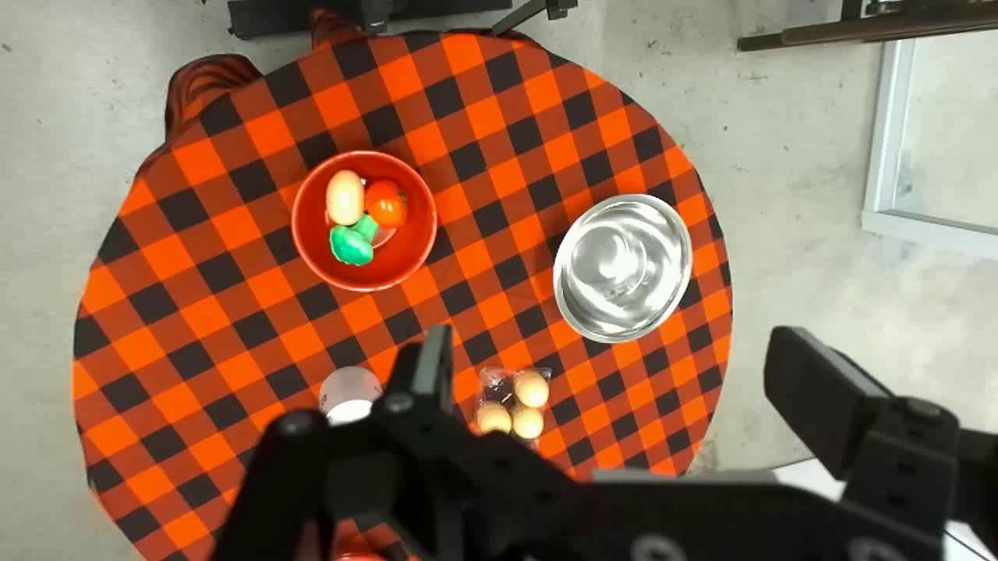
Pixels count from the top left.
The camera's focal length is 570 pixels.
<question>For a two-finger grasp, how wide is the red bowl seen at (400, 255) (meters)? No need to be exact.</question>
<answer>0.16 metres.</answer>
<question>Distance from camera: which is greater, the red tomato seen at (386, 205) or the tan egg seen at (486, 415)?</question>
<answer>The tan egg.</answer>
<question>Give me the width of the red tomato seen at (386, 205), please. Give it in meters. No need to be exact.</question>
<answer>0.05 metres.</answer>
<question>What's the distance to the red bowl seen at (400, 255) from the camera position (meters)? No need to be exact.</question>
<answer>0.71 metres.</answer>
